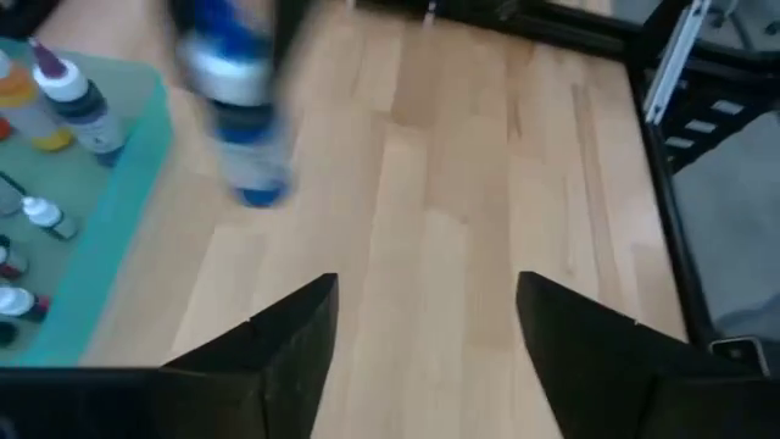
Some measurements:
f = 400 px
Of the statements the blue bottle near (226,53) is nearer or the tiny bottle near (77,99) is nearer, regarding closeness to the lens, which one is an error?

the tiny bottle is nearer

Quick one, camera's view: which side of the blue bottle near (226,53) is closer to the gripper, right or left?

right

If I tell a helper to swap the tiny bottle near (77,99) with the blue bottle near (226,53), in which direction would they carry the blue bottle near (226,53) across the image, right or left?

left

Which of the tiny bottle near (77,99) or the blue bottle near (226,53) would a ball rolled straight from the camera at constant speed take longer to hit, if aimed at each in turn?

the tiny bottle

